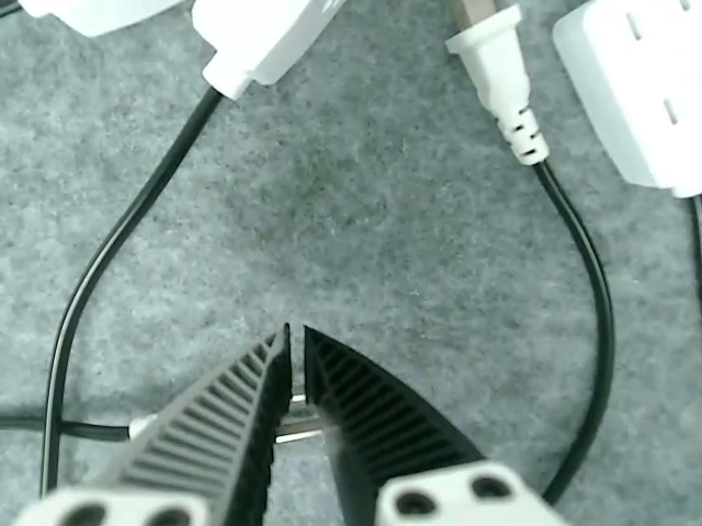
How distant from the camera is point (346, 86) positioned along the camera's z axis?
0.378 feet

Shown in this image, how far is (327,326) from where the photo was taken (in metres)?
0.127

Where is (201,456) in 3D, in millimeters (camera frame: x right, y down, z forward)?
(-22, 32, 80)

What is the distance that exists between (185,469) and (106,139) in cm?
8.1

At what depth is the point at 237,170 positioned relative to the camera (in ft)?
0.394

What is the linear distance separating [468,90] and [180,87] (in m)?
0.067

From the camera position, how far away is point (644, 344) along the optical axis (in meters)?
0.125

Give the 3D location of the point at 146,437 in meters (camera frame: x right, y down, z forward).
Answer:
(-0.033, 0.030, 0.084)

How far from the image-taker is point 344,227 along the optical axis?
12.0 cm

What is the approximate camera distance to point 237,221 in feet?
0.402

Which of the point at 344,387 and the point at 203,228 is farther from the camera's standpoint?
the point at 203,228

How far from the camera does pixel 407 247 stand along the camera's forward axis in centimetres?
12.1

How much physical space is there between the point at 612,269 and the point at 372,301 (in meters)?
0.059

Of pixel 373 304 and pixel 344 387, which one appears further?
pixel 373 304

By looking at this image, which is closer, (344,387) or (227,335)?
(344,387)

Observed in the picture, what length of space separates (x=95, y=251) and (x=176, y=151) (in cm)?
3.3

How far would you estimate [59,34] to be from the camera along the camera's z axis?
0.115 meters
